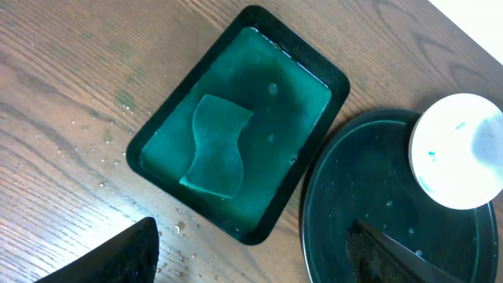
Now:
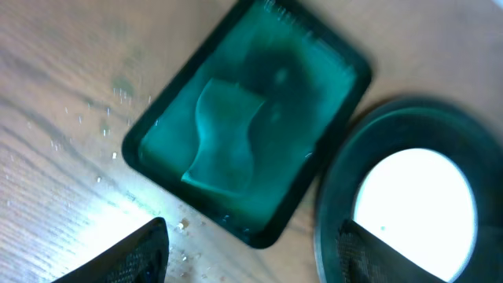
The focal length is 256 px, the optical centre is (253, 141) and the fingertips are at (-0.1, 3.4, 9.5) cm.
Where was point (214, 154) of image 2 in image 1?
[208, 160]
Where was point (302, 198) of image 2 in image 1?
[289, 200]
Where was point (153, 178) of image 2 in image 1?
[154, 182]
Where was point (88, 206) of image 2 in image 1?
[91, 210]
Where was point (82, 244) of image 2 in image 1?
[84, 247]
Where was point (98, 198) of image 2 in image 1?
[101, 203]
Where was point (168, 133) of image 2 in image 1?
[167, 142]
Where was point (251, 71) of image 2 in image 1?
[240, 87]
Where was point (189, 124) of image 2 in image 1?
[185, 134]
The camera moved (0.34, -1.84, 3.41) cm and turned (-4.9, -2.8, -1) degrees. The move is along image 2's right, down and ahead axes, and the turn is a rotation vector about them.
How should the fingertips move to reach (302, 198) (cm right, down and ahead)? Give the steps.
Same point in image 1: (289, 200)
Lens distortion: small
Without the rotation = (289, 200) rotated by (4.9, 2.8, 1) degrees = (300, 178)
Parallax in y = 178 - 198 = -20 px
Pixels from centre = 178 - 141 = 37 px
Depth = (focal length × move down - pixels from centre × move ahead) / parallax = (256 × (-1.84) - 37 × 3.41) / (-20) = (-471.04 - 126.17) / (-20) = -597.21 / (-20) = 29.9 cm
Right of the camera = (x - centre x) × depth / focal length = (302 - 253) × 29.9 / 256 = 5.7 cm
Down from the camera = (y - centre y) × depth / focal length = (198 - 141) × 29.9 / 256 = 6.7 cm
Offset = (right, down, depth) - fingertips = (5.7, 6.7, 29.9) - (-0.1, 3.4, 9.5) = (5.8, 3.3, 20.4) cm
Would the fingertips close on that exact spot? no
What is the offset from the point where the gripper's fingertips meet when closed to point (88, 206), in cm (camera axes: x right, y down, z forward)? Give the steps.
Same point in image 1: (91, 210)
Lens distortion: small
Without the rotation = (91, 210) rotated by (4.9, 2.8, 1) degrees = (110, 183)
Parallax in y = 183 - 206 = -23 px
Pixels from centre = 183 - 141 = 42 px
Depth = (focal length × move down - pixels from centre × move ahead) / parallax = (256 × (-1.84) - 42 × 3.41) / (-23) = (-471.04 - 143.22) / (-23) = -614.26 / (-23) = 26.7 cm
Right of the camera ≈ -17.4 cm
Down from the camera ≈ 6.8 cm
Offset = (right, down, depth) - fingertips = (-17.4, 6.8, 26.7) - (-0.1, 3.4, 9.5) = (-17.3, 3.4, 17.2) cm
Would the fingertips close on that exact spot? no
